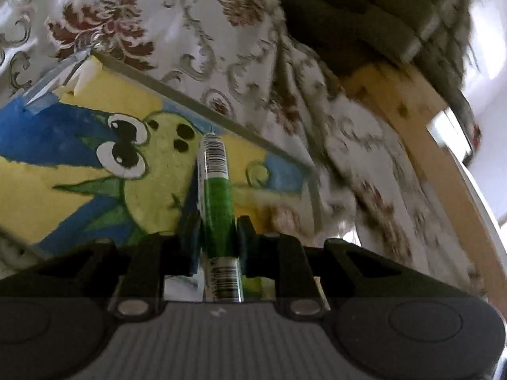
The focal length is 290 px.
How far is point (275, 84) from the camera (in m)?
0.54
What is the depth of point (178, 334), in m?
0.05
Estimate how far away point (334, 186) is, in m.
0.43
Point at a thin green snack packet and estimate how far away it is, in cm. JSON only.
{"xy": [221, 268], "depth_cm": 12.2}
